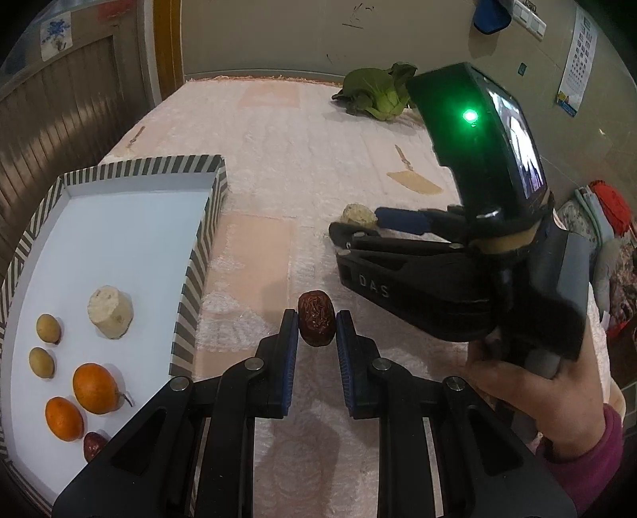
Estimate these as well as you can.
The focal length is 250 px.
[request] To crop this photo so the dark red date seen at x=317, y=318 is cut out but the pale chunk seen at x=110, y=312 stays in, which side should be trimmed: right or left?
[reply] Right
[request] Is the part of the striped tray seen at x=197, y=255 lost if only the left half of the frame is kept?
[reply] No
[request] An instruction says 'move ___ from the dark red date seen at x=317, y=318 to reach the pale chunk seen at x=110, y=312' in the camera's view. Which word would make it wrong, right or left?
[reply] Right
